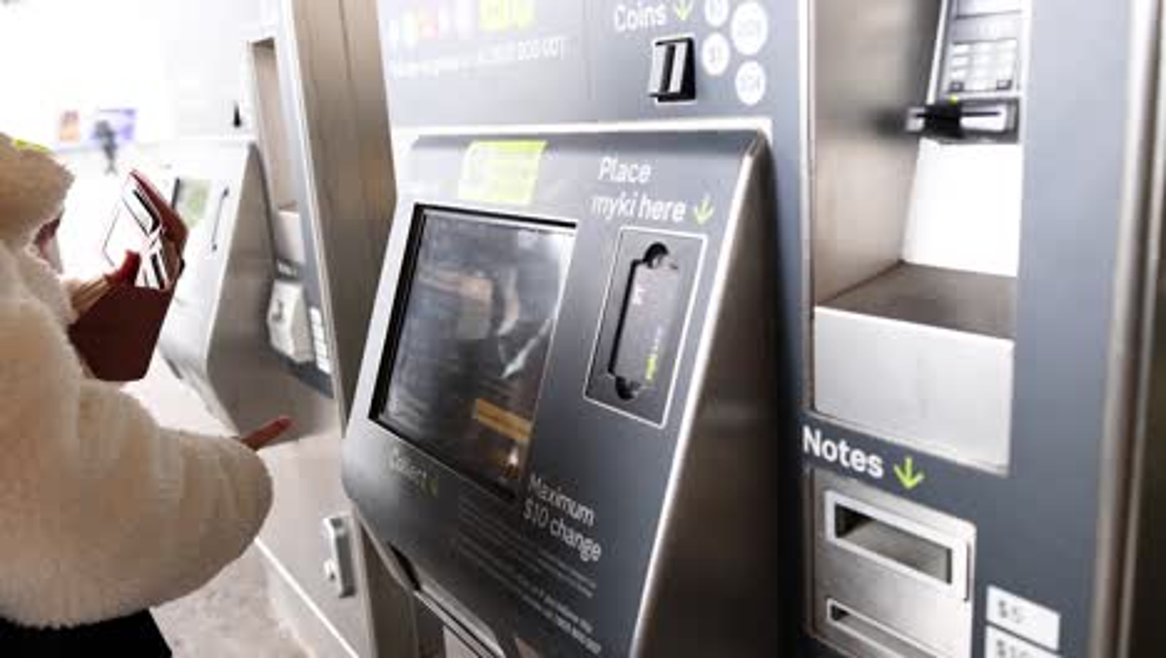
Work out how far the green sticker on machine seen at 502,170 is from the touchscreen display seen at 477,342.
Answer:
~0.16 m
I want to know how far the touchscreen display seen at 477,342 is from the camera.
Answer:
~1.37 m
